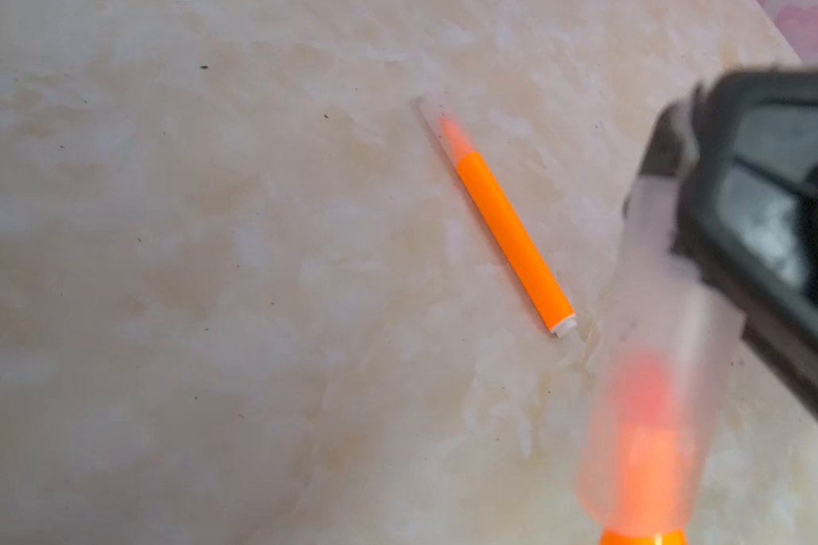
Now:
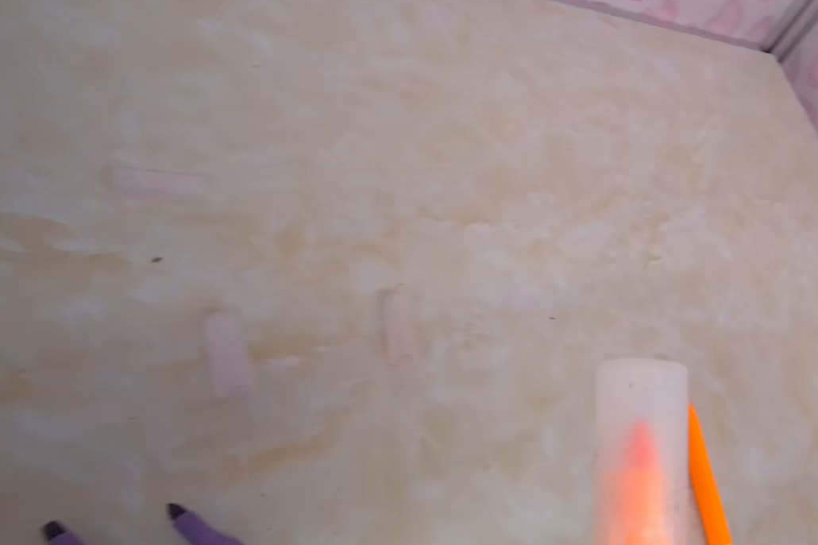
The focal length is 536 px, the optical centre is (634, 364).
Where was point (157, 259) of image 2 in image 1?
out of view
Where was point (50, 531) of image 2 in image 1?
out of view
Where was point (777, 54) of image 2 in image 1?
out of view
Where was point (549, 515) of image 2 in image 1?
[282, 347]
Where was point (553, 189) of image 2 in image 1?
out of view
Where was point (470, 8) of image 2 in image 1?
out of view
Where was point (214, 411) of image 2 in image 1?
out of view
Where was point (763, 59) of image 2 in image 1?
out of view
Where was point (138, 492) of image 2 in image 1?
out of view
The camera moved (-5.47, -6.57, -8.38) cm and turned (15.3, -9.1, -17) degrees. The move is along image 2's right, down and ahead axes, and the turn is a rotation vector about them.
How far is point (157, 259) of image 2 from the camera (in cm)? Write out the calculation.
In image 1: out of view, so can't triangulate
Depth by eye ≈ 26.1 cm
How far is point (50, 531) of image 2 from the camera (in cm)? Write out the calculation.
In image 1: out of view, so can't triangulate
Depth by eye ≈ 20.1 cm
